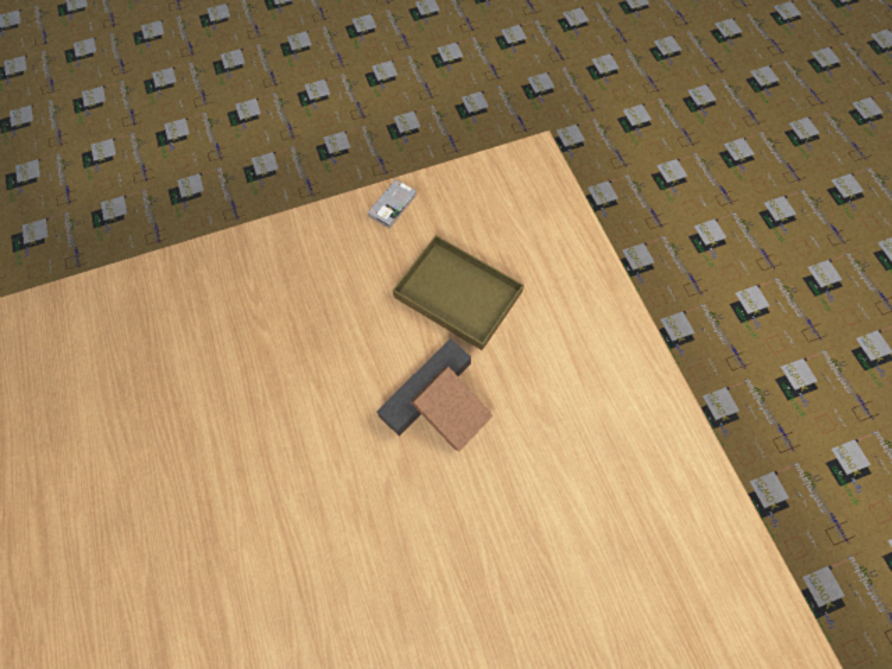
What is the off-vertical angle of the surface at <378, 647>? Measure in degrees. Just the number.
90

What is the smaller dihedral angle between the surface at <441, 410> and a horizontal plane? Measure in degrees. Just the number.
25

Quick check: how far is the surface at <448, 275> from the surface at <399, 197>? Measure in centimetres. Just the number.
13

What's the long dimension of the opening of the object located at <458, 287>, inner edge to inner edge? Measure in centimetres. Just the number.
13

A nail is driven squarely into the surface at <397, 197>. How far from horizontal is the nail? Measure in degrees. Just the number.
89

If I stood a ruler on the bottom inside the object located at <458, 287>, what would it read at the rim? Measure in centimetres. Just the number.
2

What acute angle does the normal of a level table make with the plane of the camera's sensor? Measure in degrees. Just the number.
67

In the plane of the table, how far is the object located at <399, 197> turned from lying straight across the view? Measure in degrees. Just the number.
57

